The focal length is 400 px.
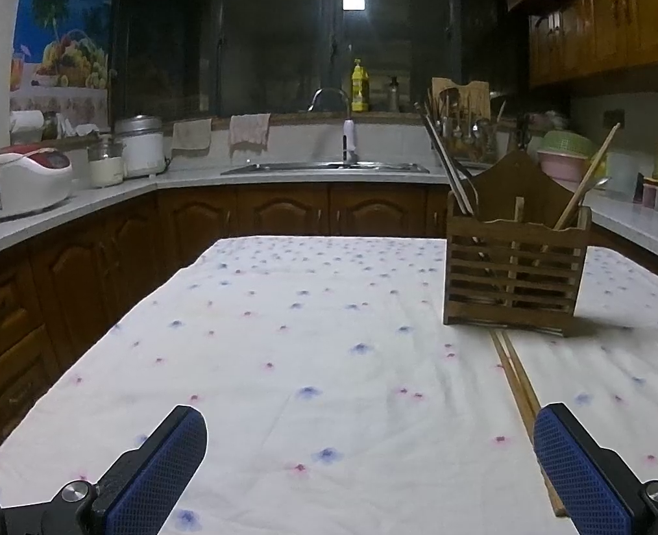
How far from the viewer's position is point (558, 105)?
5.894 feet

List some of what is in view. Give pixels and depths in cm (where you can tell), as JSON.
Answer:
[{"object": "brown slatted wooden utensil holder", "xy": [517, 273], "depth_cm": 36.4}, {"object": "sink", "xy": [328, 167]}, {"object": "cloth-covered table", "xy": [289, 386], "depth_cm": 30.5}, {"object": "wooden chopstick", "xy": [594, 164], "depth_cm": 33.9}]

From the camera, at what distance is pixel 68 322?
0.980 meters

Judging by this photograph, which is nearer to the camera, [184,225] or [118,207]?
[118,207]

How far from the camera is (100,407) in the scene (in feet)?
0.878

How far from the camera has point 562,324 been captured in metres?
0.359

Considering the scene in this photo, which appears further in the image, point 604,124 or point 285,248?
point 604,124

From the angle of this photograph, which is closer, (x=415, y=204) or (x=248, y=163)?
(x=415, y=204)

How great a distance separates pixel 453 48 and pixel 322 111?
78.2 centimetres

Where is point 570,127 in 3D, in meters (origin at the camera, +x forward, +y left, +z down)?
(1.788, -1.275, -0.784)

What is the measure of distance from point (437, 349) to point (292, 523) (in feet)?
0.712

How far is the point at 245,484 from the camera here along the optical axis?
20.7 centimetres

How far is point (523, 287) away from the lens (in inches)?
14.39

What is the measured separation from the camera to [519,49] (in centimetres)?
175.9

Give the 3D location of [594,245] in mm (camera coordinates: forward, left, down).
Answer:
(816, -636, -64)

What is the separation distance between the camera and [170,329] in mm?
395

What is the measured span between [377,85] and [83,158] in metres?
1.416

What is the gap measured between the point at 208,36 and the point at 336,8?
28.31 inches
